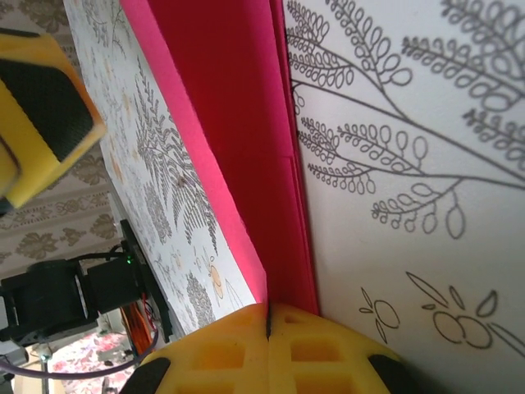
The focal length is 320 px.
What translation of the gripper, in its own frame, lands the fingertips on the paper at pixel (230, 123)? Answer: Left: 0.9 cm, up: 5.5 cm, forward: 0.7 cm
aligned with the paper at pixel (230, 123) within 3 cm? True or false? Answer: False
